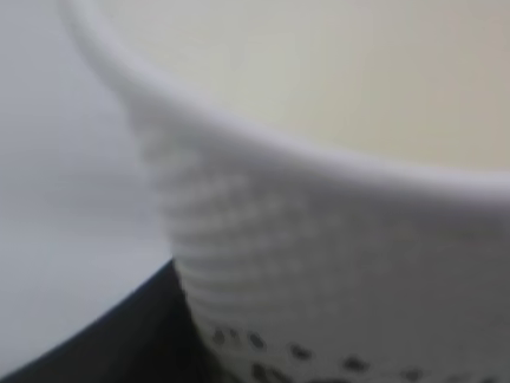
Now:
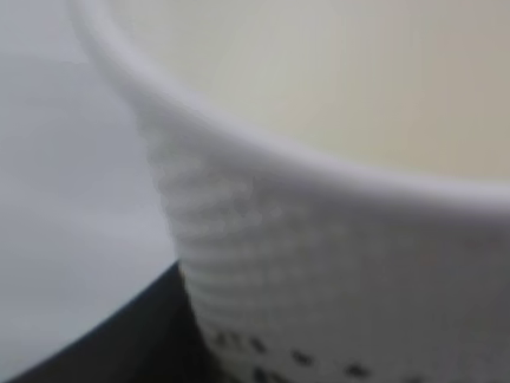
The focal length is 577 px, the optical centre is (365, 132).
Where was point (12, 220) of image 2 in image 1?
[65, 188]
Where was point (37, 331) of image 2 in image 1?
[91, 286]
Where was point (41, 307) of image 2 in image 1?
[94, 266]
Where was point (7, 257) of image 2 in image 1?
[61, 220]
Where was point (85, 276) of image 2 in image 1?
[133, 240]
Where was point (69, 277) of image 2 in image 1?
[118, 240]
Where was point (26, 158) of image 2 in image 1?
[76, 135]
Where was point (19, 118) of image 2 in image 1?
[68, 99]
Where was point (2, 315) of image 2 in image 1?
[59, 270]
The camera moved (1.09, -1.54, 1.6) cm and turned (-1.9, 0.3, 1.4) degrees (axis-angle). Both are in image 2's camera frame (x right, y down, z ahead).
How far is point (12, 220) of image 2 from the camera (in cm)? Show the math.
Match in image 1: (65, 188)
Lens distortion: small
Without the rotation = (65, 188) rotated by (1.9, -0.3, -1.4) degrees = (63, 176)
Shift in x = 63 - 12 = 51 px
Pixels from centre = 63 - 365 = -302 px
Depth = (focal length * move right - pixels from centre * move ahead) / shift = (577 * 1.09 - (-302) * 1.6) / 51 = (628.93 - (-483.2)) / 51 = 1112.13 / 51 = 21.8 cm
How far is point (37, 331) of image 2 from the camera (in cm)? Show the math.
Match in image 1: (91, 286)
Lens distortion: small
Without the rotation = (91, 286) rotated by (1.9, -0.3, -1.4) degrees = (93, 273)
Shift in y = 273 - 331 = -58 px
Pixels from centre = 273 - 132 = 141 px
Depth = (focal length * move down - pixels from centre * move ahead) / shift = (577 * (-1.54) - 141 * 1.6) / (-58) = (-888.58 - 225.6) / (-58) = -1114.18 / (-58) = 19.2 cm
